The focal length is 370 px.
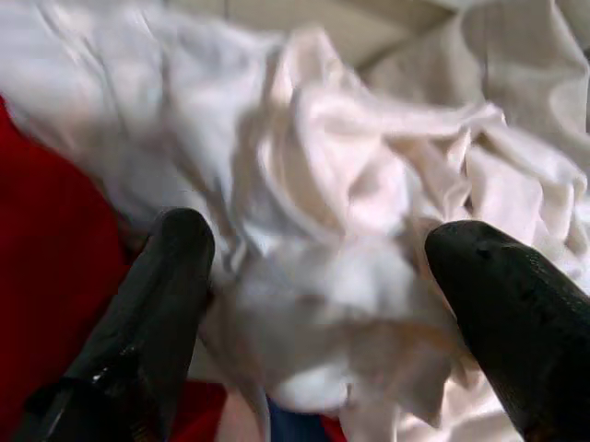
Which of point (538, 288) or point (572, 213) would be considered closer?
point (538, 288)

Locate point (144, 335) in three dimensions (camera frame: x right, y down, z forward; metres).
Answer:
(-0.024, 0.020, 0.062)

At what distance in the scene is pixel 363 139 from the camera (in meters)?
0.10

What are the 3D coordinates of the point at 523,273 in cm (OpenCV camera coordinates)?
(4.3, 1.1, 6.9)

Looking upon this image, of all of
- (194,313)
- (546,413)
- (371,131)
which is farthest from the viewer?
(371,131)

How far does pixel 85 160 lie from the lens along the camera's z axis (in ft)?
0.38

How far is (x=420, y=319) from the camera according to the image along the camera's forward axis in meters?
0.09

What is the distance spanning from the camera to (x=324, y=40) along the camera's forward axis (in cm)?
12.5

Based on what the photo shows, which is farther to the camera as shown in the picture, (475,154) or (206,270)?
(475,154)

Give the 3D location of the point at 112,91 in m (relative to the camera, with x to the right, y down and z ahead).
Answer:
(-0.058, -0.039, 0.121)

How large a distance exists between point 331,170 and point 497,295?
1.76 inches

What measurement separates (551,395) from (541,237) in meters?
0.08

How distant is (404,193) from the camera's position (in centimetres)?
10.6

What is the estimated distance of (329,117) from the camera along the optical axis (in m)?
0.10

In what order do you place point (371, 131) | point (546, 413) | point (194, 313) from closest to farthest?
point (546, 413)
point (194, 313)
point (371, 131)

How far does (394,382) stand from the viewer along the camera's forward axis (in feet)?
0.29

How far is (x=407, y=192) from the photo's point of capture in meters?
0.11

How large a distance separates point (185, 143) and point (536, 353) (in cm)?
9.4

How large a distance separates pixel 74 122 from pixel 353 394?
115mm

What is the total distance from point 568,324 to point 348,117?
0.07 metres

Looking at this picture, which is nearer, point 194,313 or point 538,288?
point 538,288

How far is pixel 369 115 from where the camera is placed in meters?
0.11

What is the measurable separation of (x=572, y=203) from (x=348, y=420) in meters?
0.11
